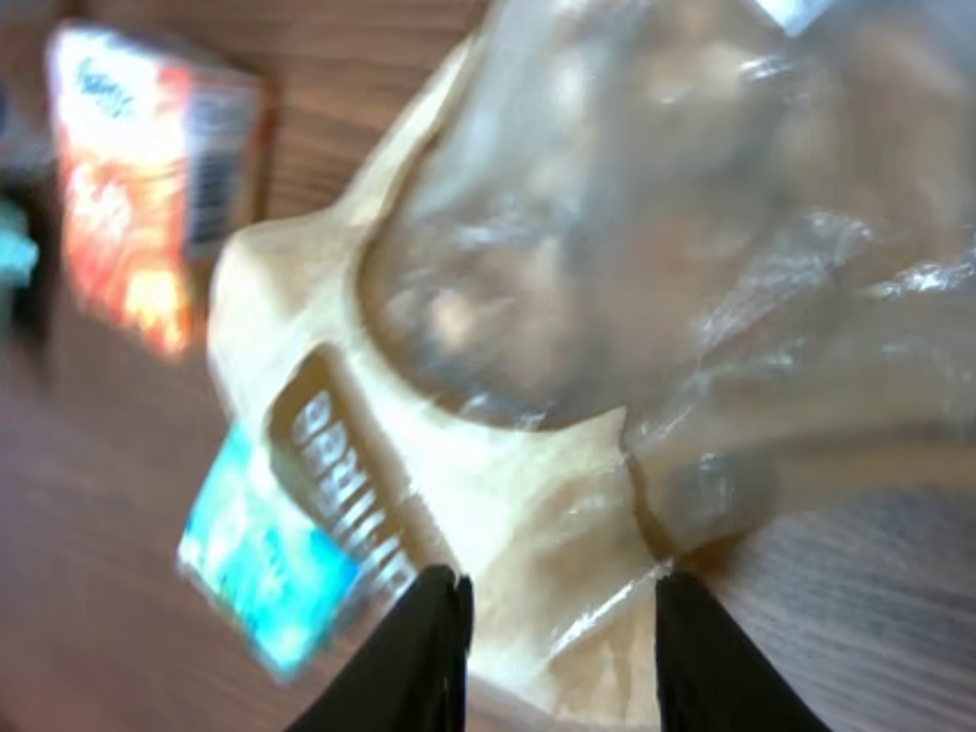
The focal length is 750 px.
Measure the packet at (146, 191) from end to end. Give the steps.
Physical size ≈ 7.8 cm
Endpoints: (133, 331), (161, 44)
Size in the image = √((161 - 133)² + (331 - 44)²) = 288 px
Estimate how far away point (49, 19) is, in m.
0.216
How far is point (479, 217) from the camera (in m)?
0.164
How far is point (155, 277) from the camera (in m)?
0.196
